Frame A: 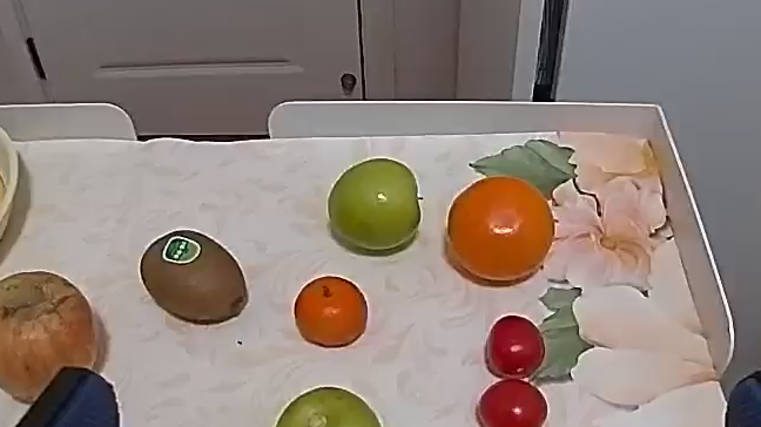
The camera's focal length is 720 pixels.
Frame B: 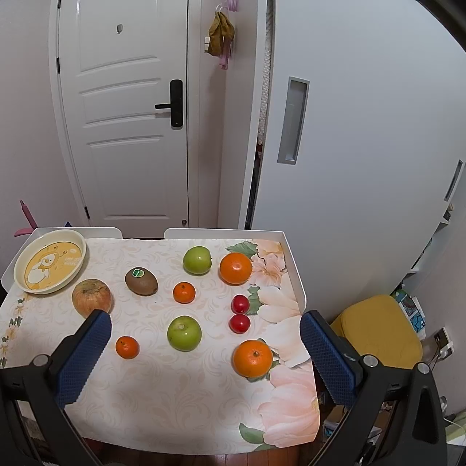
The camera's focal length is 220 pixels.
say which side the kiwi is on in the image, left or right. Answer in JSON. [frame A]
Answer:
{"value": "left"}
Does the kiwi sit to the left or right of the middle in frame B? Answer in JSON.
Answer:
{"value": "left"}
